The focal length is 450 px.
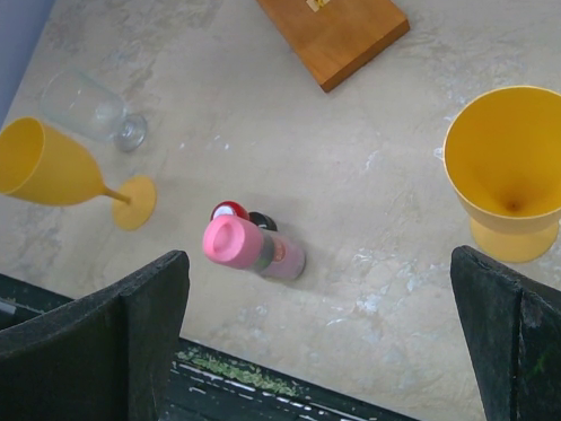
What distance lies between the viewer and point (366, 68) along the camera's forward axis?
495mm

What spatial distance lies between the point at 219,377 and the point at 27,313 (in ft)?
1.09

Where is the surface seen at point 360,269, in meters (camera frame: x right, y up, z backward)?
(0.080, -0.058, -0.437)

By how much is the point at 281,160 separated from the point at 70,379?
1.444 feet

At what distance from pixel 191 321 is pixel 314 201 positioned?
19.6 centimetres

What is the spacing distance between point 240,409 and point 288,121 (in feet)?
1.04

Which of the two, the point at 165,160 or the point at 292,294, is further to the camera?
the point at 165,160

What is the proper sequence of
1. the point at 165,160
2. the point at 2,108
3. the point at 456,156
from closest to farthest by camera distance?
the point at 456,156
the point at 165,160
the point at 2,108

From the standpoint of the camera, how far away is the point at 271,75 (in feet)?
1.82

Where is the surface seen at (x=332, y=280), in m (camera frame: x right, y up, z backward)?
(0.053, -0.071, -0.448)

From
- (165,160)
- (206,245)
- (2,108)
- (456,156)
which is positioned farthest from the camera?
(2,108)

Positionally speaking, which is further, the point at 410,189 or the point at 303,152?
the point at 303,152

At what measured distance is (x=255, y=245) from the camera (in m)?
0.38

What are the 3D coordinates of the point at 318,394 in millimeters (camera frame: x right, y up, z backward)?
(37, -176, -424)

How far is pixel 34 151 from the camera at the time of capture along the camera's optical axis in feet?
1.61

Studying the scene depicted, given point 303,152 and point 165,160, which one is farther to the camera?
point 165,160

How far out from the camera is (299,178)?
49.7 cm

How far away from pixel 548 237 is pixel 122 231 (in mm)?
498

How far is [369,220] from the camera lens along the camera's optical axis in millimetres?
446

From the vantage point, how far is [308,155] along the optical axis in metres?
0.50

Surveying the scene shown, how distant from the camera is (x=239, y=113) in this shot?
0.56 metres

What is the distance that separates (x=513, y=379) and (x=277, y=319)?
379 millimetres

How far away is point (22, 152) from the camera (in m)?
0.49
